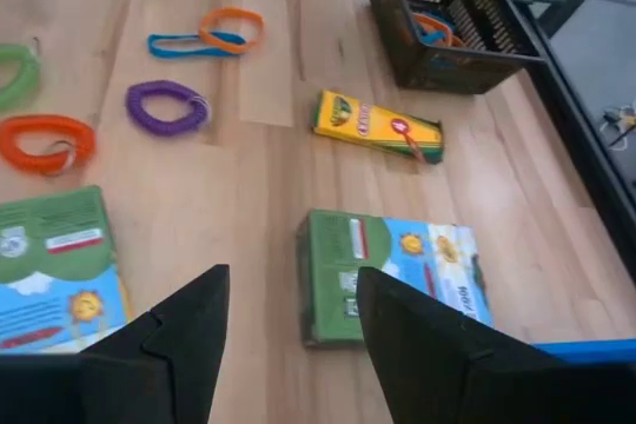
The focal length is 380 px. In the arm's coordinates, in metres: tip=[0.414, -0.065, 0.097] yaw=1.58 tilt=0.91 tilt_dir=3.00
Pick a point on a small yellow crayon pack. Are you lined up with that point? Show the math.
Small yellow crayon pack: pixel (358, 123)
Going straight down, the gripper lands at: (245, 353)
Gap right in the image ≈ 0.075 m
Gap up in the image ≈ 0.161 m
Image right, in the arm's axes = (cos(yaw), sin(yaw)) = (cos(1.58), sin(1.58)) = (-0.009, 1.000)
Image up, in the arm's axes = (-sin(yaw), cos(yaw)) = (-1.000, -0.009)
Move = gap right × image right + gap up × image up = 0.075 × (-0.009, 1.000) + 0.161 × (-1.000, -0.009) = (-0.162, 0.074) m
Target = tip + move = (0.414, -0.065) + (-0.162, 0.074) = (0.252, 0.009) m
Length of the move = √((-0.162)² + 0.074²) = 0.178 m
Lined up (within 0.02 m)? 0.178 ≥ 0.02, so no
